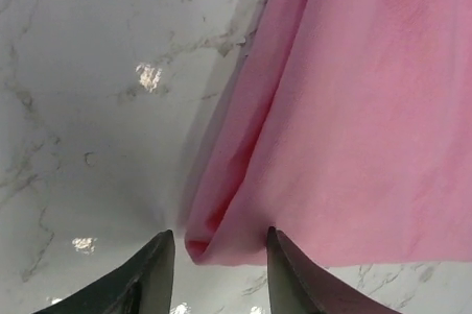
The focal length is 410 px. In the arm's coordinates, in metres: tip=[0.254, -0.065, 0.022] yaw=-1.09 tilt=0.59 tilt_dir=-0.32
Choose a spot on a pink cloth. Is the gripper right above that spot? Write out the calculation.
Pink cloth: at (385, 136)
Where the gripper would land: (217, 240)
Gap right in the image ≈ 0.077 m
Gap up in the image ≈ 0.028 m
Image right, in the arm's axes = (cos(yaw), sin(yaw)) = (cos(-1.09), sin(-1.09)) = (0.462, -0.887)
Image up, in the arm's axes = (-sin(yaw), cos(yaw)) = (0.887, 0.462)
Move = gap right × image right + gap up × image up = 0.077 × (0.462, -0.887) + 0.028 × (0.887, 0.462) = (0.060, -0.055) m
Target = tip + move = (0.254, -0.065) + (0.060, -0.055) = (0.314, -0.120) m
Length of the move = √(0.060² + (-0.055)²) = 0.081 m
Lined up (within 0.02 m)? 0.081 ≥ 0.02, so no
